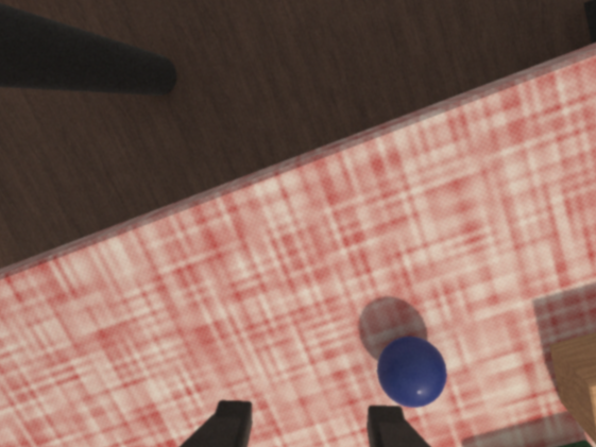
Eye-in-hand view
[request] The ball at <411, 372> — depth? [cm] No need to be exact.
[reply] Approx. 18 cm
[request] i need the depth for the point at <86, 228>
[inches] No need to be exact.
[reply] Approx. 45 in
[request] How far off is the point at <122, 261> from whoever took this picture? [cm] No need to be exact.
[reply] Approx. 20 cm
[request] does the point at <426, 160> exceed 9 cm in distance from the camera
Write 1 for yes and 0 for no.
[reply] 1
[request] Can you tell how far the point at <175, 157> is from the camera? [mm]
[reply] Approx. 1093 mm
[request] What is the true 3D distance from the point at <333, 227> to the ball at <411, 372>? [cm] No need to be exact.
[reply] Approx. 7 cm
